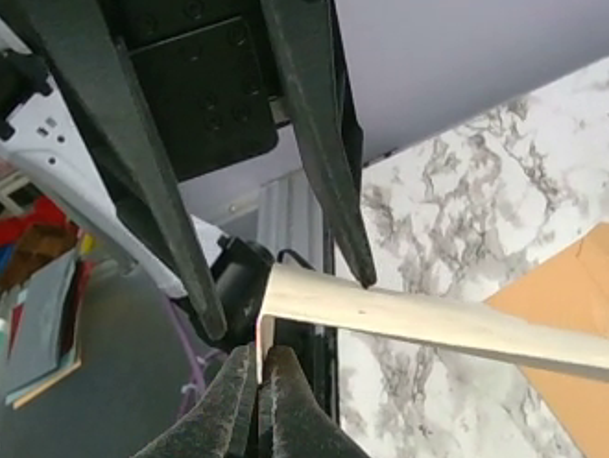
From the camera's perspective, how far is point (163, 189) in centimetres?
18.7

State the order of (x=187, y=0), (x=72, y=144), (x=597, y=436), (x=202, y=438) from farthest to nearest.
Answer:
(x=72, y=144) → (x=597, y=436) → (x=187, y=0) → (x=202, y=438)

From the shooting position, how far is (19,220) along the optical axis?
2.725 metres

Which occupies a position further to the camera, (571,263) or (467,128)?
(467,128)

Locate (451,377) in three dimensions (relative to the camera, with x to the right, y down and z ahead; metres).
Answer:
(0.121, 0.123, 0.596)

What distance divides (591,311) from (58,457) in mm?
589

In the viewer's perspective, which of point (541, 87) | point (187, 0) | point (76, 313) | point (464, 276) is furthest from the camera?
point (76, 313)

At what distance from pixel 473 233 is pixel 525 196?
0.060 metres

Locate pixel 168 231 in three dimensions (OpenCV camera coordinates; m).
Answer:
(-0.035, 0.001, 0.187)

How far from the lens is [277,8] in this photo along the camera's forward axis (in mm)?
191

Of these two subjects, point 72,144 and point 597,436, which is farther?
point 72,144

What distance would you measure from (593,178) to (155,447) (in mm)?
638

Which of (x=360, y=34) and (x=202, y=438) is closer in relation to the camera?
(x=202, y=438)

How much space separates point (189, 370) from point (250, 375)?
2.229ft

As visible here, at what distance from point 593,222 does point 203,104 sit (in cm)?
48.5

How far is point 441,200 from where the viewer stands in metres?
0.750

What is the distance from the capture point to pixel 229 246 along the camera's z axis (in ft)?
2.018

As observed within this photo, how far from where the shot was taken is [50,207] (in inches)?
105.62

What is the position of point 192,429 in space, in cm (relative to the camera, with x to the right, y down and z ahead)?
(-1.5, 2.7, 9.6)

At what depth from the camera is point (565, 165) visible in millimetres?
688

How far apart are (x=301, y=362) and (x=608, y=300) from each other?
281 millimetres

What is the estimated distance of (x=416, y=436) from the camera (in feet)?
1.884

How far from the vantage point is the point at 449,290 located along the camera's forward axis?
660mm
